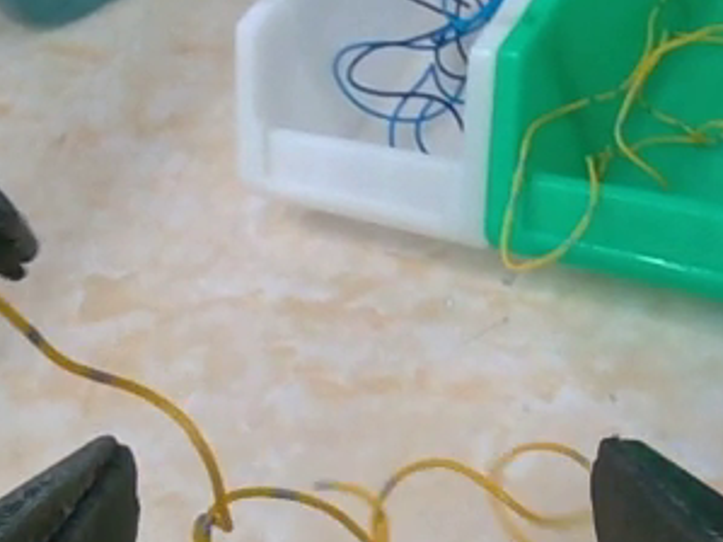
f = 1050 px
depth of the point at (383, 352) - 38.8 centimeters
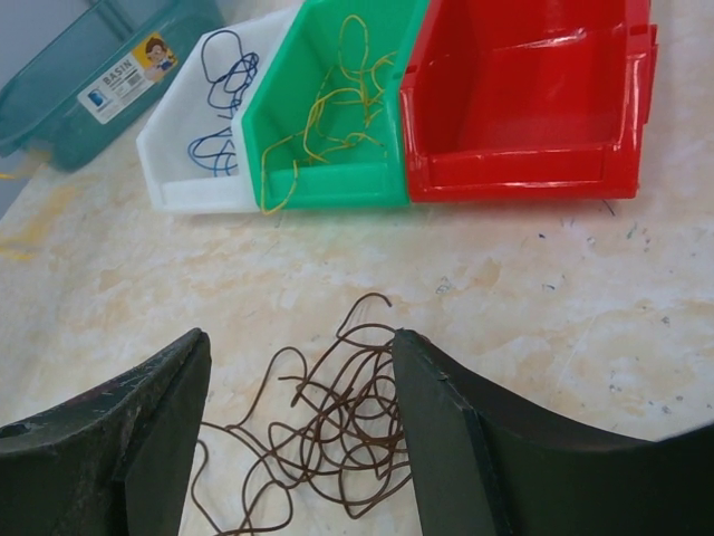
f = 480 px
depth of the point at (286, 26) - 39.5 centimeters
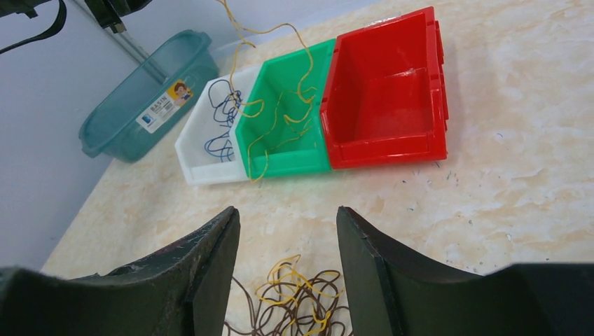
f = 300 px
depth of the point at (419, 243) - 28.1 centimeters
